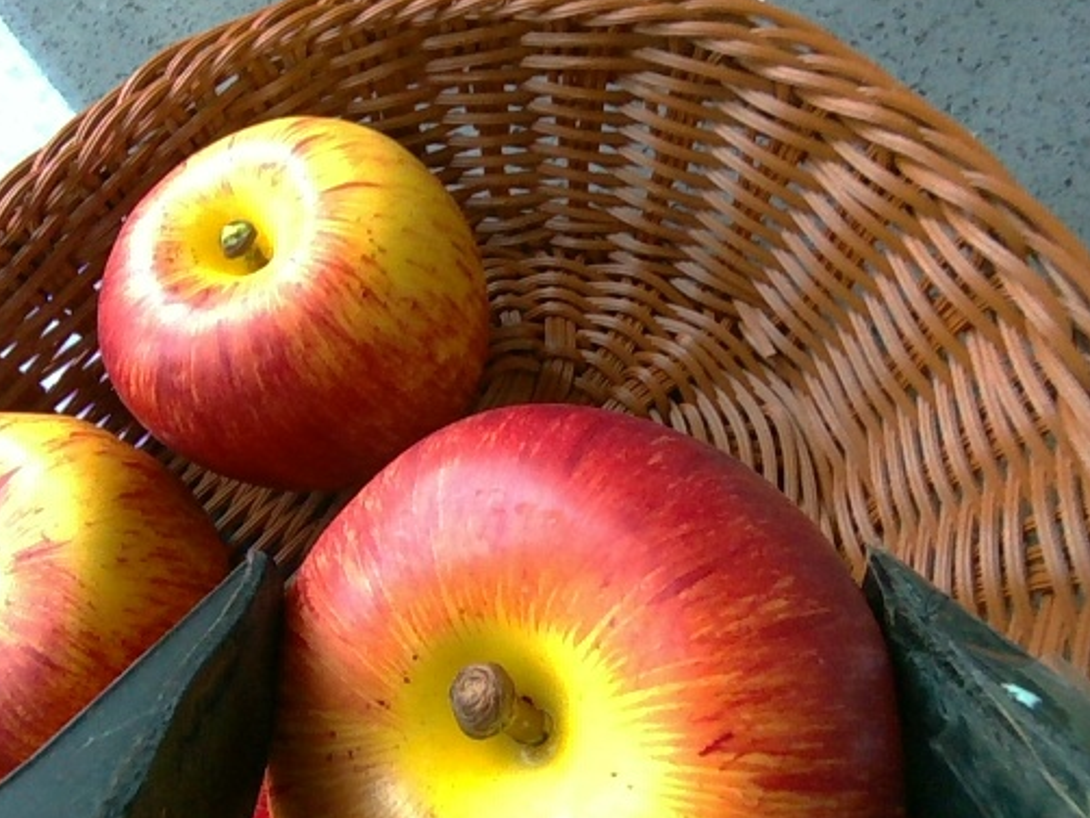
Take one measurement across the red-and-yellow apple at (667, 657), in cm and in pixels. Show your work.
True size ~ 6.0 cm
Endpoints: (285, 657), (886, 657)
Size in the image = 886 - 285 = 601 px
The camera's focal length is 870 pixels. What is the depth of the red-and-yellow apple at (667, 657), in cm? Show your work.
Distance from the camera = focal length * true size / size in the image = 870 * 6.0 / 601 = 8.7 cm
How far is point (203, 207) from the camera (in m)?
0.16
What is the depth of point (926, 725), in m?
0.08
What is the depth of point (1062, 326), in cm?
14.9
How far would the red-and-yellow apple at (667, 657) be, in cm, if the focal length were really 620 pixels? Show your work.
Distance from the camera = focal length * true size / size in the image = 620 * 6.0 / 601 = 6.2 cm
